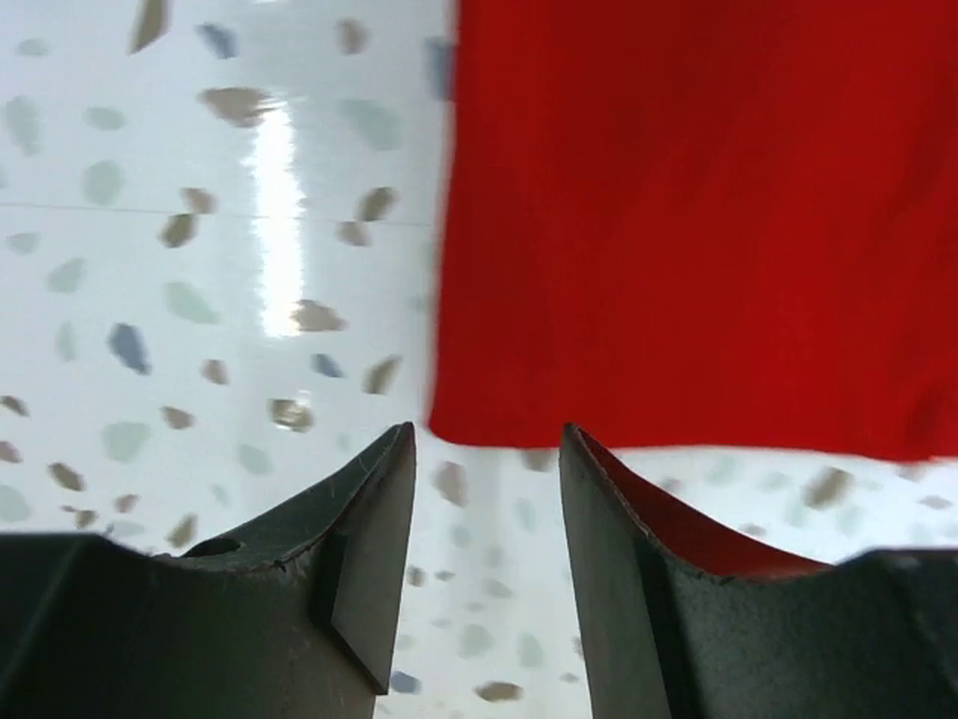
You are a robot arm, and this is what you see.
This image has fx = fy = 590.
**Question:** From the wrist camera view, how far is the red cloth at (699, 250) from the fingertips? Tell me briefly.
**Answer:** roughly 11cm

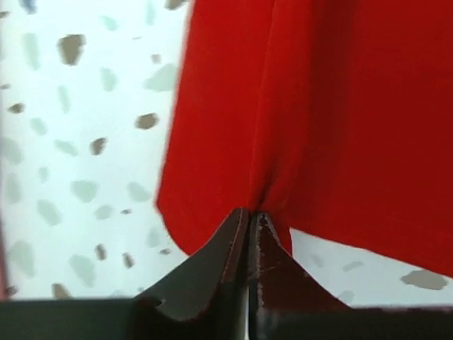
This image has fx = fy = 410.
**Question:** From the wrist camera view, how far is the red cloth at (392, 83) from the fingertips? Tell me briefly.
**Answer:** roughly 9cm

